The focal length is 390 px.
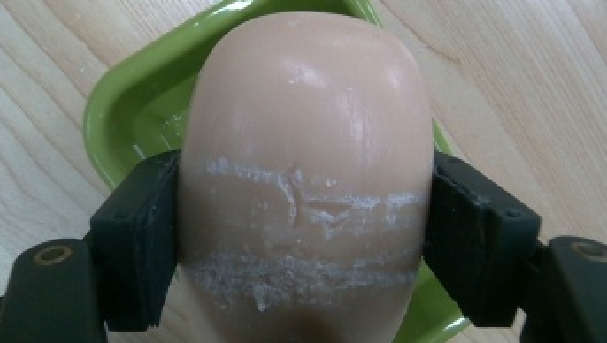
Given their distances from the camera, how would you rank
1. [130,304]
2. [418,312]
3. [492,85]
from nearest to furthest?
1. [130,304]
2. [418,312]
3. [492,85]

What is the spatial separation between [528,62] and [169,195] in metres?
0.16

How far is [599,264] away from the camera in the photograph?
67 millimetres

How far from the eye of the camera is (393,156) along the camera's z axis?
8.0 cm

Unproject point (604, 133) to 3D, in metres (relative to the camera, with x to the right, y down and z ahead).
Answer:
(0.134, -0.017, 0.182)

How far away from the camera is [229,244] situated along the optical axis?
0.08 m

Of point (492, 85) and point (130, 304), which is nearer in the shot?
point (130, 304)

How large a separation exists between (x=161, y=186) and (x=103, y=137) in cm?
3.9

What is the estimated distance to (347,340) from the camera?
84 millimetres

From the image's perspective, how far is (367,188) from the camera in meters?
0.08

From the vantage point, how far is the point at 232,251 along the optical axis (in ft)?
0.26

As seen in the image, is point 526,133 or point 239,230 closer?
point 239,230

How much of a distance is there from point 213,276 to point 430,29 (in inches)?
5.15

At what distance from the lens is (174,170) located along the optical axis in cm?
8.7

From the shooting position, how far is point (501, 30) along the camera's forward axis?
0.17 m

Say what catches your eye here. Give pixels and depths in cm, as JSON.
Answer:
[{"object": "green dish", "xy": [140, 105], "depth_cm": 11.8}, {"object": "tan soap", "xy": [308, 184], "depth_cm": 7.5}]

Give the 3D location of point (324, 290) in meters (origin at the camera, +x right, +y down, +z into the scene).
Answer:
(0.004, 0.024, 0.079)
